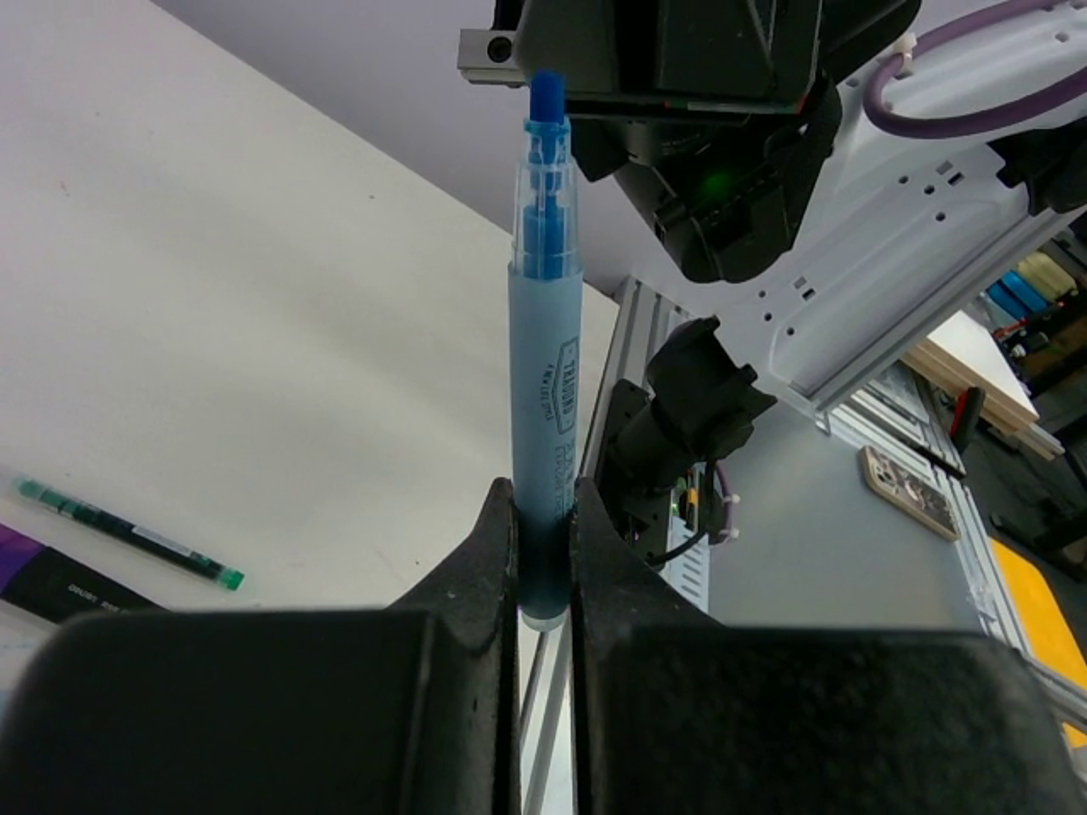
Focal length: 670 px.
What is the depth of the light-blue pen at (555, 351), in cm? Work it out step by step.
Real size ≈ 1.1 cm
Endpoints: (510, 351), (580, 351)
Size in the image = 580 - 510 = 70 px
Distance from the camera = focal length × real size / size in the image = 670 × 1.1 / 70 = 10.5 cm
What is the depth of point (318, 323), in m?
0.496
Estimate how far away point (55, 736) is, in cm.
3.2
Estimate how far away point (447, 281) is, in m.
0.615
